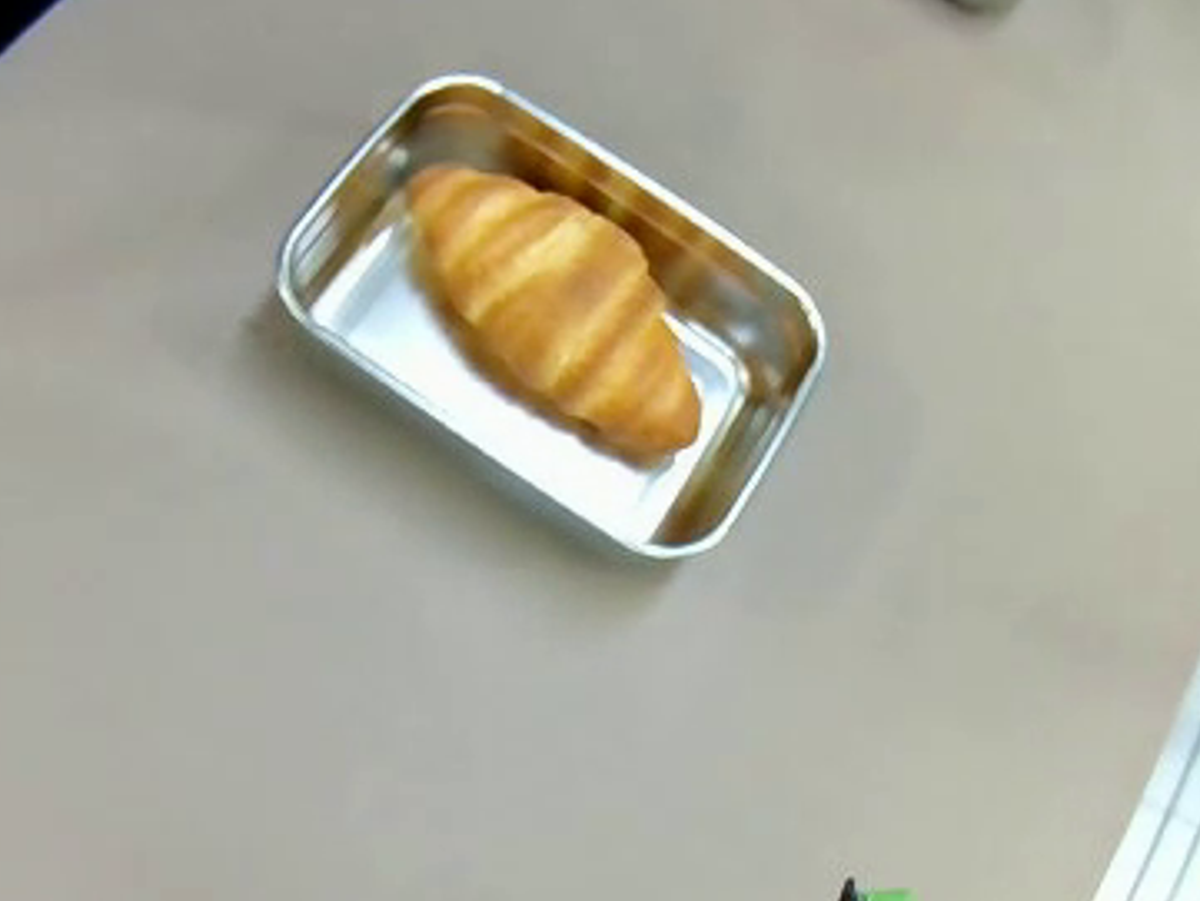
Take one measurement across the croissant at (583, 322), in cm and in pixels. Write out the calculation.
Actual span ≈ 12.9 cm
Opposite edges: (406, 218), (693, 386)
Span in the image = √((693 - 406)² + (386 - 218)²) = 333 px
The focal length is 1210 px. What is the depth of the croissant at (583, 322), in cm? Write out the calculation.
Depth = focal length × actual span / span in the image = 1210 × 12.9 / 333 = 46.9 cm
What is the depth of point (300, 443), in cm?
45.2
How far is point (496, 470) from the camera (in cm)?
43.5
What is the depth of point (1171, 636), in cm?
50.7
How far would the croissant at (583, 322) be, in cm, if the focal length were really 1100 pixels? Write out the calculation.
Depth = focal length × actual span / span in the image = 1100 × 12.9 / 333 = 42.6 cm
